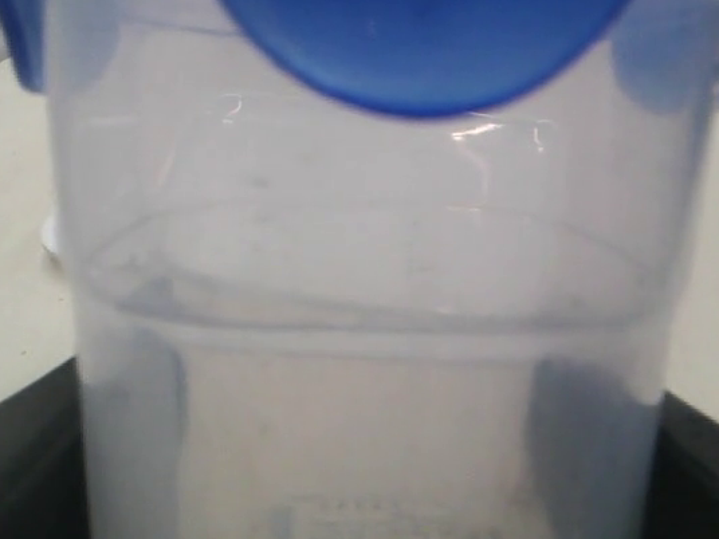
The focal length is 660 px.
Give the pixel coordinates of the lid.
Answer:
(421,14)

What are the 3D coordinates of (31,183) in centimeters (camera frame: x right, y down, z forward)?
(-18.7, -5.0, 37.9)

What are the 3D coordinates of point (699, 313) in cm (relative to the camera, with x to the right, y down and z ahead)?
(13.6, 1.7, 26.7)

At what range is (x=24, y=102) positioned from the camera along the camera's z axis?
1.551 feet

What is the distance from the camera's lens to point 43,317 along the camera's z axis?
285 mm

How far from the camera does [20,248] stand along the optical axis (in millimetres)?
327

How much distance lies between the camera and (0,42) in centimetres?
55.5

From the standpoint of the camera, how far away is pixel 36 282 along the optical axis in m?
0.30

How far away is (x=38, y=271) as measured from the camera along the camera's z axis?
0.31 m

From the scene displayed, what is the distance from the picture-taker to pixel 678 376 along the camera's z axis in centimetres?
24.2

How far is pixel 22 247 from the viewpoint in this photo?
0.33 metres

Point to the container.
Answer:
[382,335]
